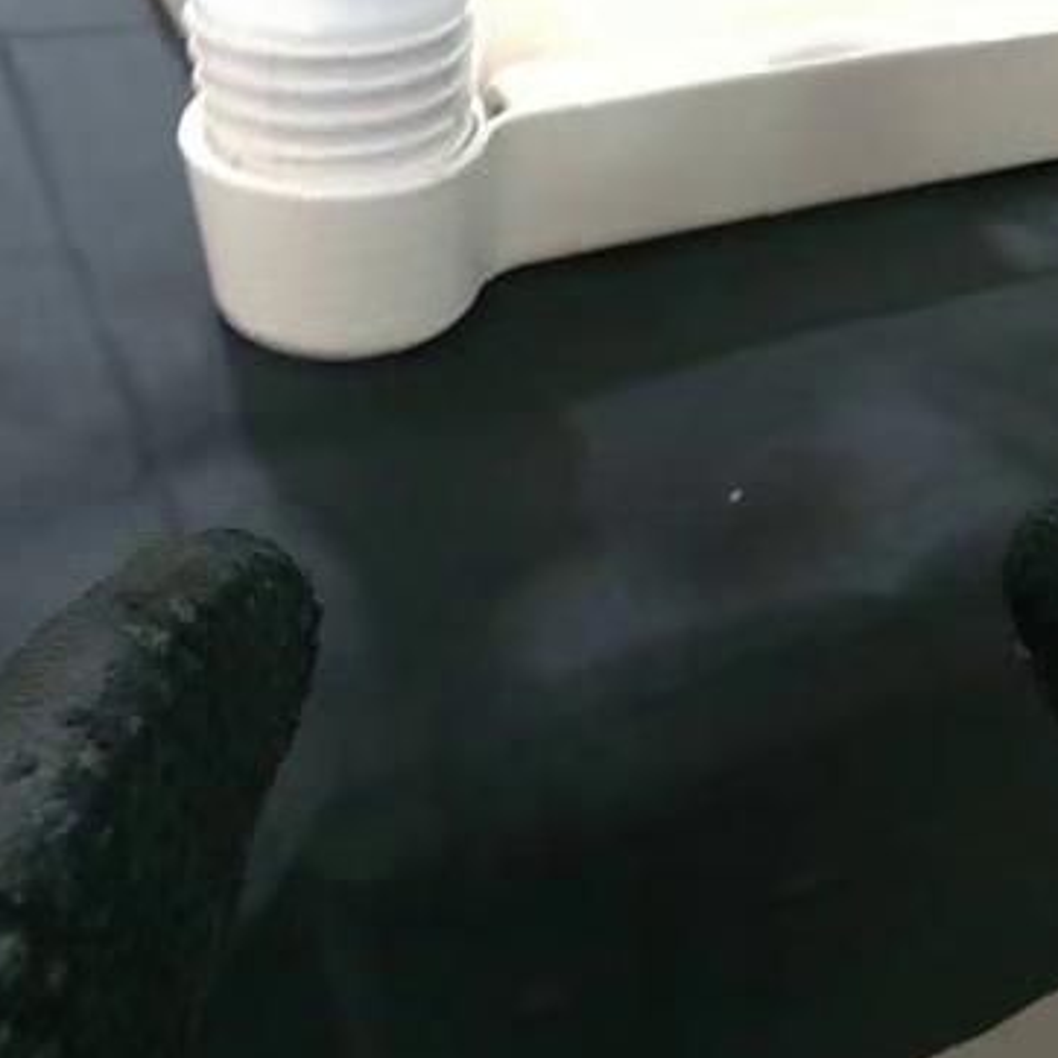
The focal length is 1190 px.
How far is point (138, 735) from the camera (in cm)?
7.0
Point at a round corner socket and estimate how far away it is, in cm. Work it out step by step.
Position in the image: (331, 276)
Edge pixels: (198, 227), (493, 240)
Size in pixels = √((493 - 198)² + (240 - 227)²) = 295 px
Actual size ≈ 5.4 cm
Depth = focal length · actual size / size in pixels = 1190 · 5.4 / 295 = 21.8 cm
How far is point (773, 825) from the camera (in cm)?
18.3
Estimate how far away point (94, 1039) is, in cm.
6.4
